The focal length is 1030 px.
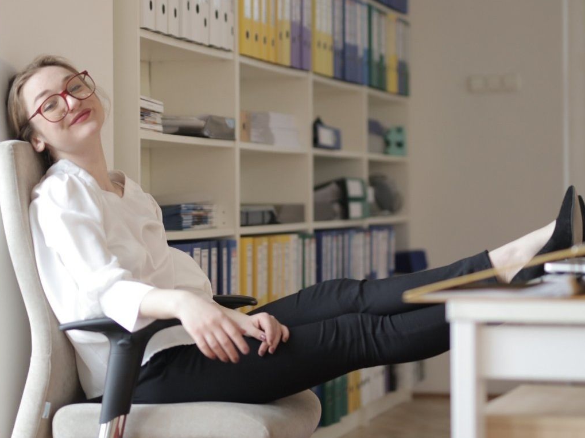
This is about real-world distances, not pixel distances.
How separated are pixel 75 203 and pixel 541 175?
328cm

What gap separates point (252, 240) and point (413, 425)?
1.45 meters

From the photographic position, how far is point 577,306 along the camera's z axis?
141cm

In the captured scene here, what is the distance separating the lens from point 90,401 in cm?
213

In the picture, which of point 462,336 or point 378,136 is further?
point 378,136

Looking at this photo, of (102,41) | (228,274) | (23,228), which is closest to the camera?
(23,228)

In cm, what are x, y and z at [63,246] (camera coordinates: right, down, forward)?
(-45, 5, 205)

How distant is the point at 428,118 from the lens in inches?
199

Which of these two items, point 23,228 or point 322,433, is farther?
point 322,433

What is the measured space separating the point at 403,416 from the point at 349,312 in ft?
8.10

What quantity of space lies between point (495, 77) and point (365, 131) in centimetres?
87

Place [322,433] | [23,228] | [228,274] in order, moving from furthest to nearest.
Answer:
[322,433]
[228,274]
[23,228]

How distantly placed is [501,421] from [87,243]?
0.93m

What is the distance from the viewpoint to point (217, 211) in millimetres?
3223

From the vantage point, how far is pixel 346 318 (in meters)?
2.04

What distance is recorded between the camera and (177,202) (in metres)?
3.14

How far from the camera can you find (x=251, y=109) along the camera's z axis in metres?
3.95

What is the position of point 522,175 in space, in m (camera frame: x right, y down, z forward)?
(1.12, -0.21, 4.96)

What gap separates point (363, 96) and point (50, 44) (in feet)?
7.47

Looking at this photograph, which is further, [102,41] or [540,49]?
[540,49]

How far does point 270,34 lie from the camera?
3564mm

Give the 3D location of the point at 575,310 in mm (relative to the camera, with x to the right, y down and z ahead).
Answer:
(390, 126, 1404)

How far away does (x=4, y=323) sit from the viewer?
2212mm
